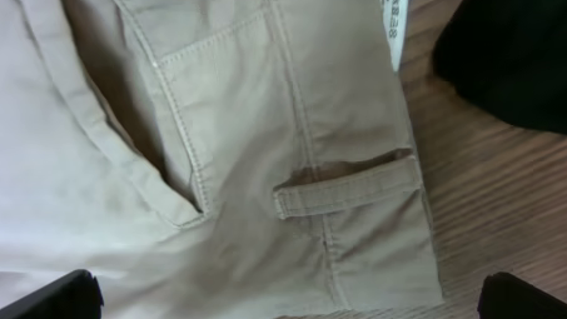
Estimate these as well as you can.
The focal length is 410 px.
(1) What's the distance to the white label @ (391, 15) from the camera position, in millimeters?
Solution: 179 mm
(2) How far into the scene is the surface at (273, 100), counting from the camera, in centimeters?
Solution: 18.1 cm
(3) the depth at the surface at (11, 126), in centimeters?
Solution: 20.0 cm
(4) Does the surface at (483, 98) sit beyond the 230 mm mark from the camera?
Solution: no
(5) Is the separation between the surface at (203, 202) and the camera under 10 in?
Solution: yes
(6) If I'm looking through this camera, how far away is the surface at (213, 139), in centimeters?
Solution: 18.9 cm
